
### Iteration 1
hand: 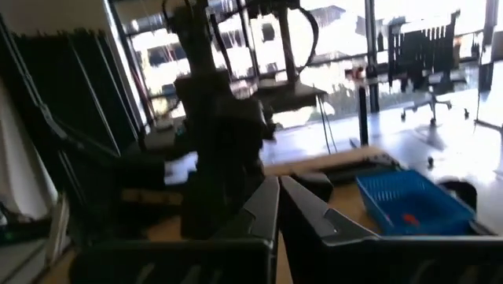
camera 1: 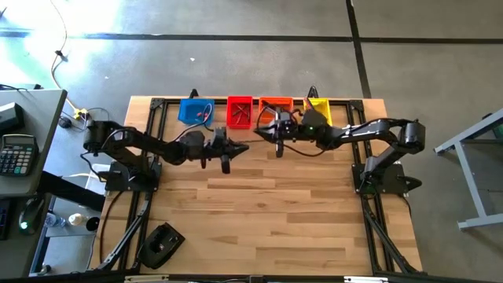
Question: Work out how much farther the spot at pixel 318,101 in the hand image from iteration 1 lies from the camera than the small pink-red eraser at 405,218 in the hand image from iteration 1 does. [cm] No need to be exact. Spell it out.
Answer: fifty centimetres

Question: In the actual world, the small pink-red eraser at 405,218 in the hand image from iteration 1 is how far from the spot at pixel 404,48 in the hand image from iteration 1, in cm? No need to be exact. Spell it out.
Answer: one hundred eighty-seven centimetres


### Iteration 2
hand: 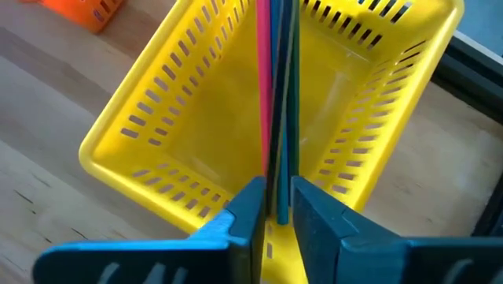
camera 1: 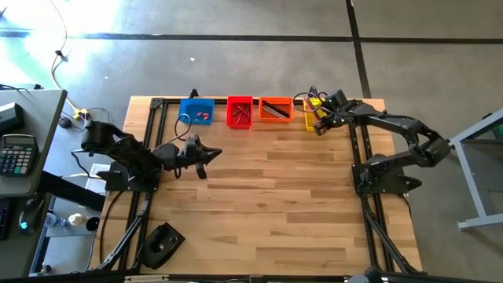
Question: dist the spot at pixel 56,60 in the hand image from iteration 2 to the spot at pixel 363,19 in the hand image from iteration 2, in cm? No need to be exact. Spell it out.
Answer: nineteen centimetres

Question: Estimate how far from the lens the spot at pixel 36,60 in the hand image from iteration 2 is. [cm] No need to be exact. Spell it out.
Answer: sixteen centimetres

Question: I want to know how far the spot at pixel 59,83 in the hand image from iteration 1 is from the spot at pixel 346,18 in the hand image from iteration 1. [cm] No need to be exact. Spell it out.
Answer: three hundred thirty centimetres

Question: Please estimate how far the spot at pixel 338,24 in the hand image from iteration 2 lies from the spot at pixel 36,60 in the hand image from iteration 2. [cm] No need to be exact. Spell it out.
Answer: nineteen centimetres

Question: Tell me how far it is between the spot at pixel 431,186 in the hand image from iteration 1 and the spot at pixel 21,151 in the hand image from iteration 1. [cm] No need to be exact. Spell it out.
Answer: three hundred ten centimetres

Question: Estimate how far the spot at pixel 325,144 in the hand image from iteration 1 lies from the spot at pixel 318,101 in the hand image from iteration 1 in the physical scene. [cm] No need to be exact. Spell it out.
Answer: two hundred three centimetres

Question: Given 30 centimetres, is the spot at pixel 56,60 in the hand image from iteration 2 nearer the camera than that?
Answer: yep

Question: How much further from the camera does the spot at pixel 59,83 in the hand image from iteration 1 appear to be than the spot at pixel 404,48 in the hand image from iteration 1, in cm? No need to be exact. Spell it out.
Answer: eighty centimetres

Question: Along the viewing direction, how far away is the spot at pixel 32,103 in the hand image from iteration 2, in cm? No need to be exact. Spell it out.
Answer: sixteen centimetres

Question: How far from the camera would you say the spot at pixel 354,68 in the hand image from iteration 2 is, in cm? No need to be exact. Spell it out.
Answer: seventeen centimetres

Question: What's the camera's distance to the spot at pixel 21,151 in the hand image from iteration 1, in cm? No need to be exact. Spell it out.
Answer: two hundred thirty-two centimetres

